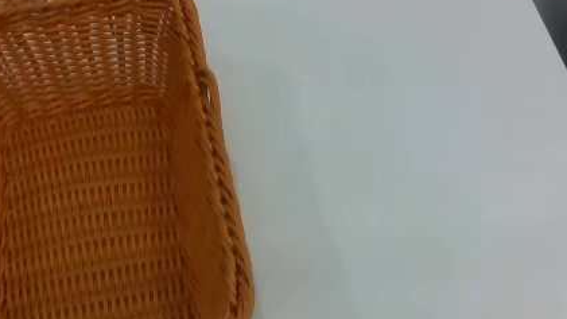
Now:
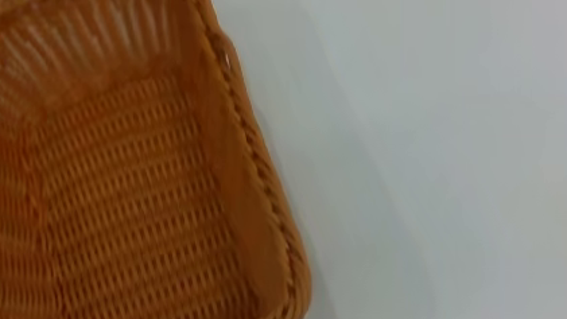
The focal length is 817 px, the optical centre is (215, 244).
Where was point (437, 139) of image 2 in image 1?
[389, 207]
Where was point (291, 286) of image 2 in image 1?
[234, 305]
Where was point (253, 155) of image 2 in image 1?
[219, 182]
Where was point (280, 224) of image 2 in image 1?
[233, 247]
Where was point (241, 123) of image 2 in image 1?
[212, 151]
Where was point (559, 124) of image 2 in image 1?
[503, 213]
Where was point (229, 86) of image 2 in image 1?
[206, 117]
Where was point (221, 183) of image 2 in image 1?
[181, 211]
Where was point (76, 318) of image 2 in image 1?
[14, 314]
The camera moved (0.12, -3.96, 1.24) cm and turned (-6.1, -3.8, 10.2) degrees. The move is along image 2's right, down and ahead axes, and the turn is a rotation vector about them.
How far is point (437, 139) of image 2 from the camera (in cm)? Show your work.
Match in image 1: (389, 207)
Lens distortion: small
With the camera's turn undone = (389, 207) rotated by (6.1, 3.8, -10.2) degrees = (431, 82)
Disparity in y = 82 - 139 = -57 px
Pixels from centre = 82 - 244 = -162 px
Depth = (focal length * move down - pixels from centre * move ahead) / disparity = (817 * (-3.96) - (-162) * 1.24) / (-57) = (-3235.32 - (-200.88)) / (-57) = -3034.44 / (-57) = 53.2 cm
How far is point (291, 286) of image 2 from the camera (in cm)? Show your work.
Match in image 1: (234, 305)
Lens distortion: small
With the camera's turn undone = (234, 305) rotated by (6.1, 3.8, -10.2) degrees = (291, 209)
Disparity in y = 209 - 286 = -77 px
Pixels from centre = 209 - 244 = -35 px
Depth = (focal length * move down - pixels from centre * move ahead) / disparity = (817 * (-3.96) - (-35) * 1.24) / (-77) = (-3235.32 - (-43.4)) / (-77) = -3191.92 / (-77) = 41.5 cm
